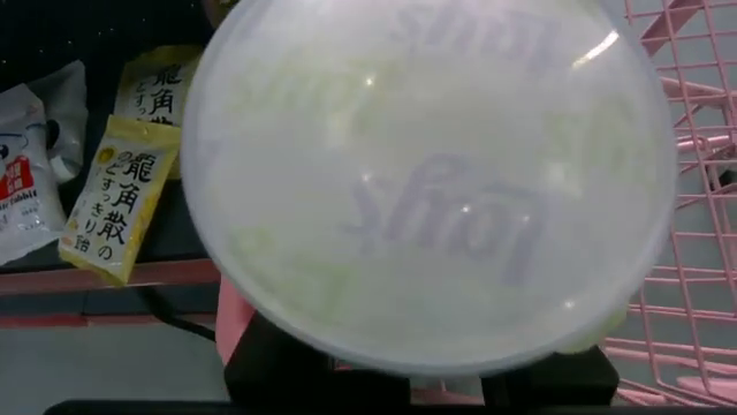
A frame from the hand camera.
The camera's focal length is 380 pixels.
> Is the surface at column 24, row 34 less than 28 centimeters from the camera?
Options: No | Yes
No
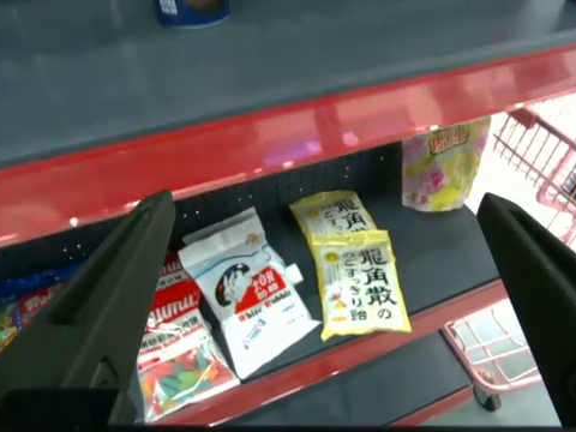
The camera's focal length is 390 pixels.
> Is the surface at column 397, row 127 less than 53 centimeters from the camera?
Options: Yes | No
Yes
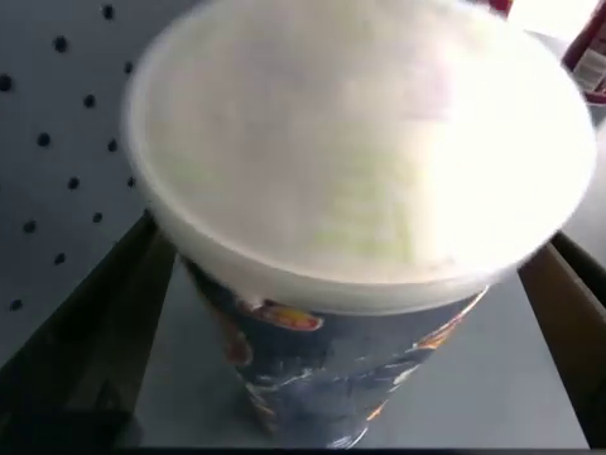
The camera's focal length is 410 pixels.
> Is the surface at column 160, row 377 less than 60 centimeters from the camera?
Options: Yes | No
Yes
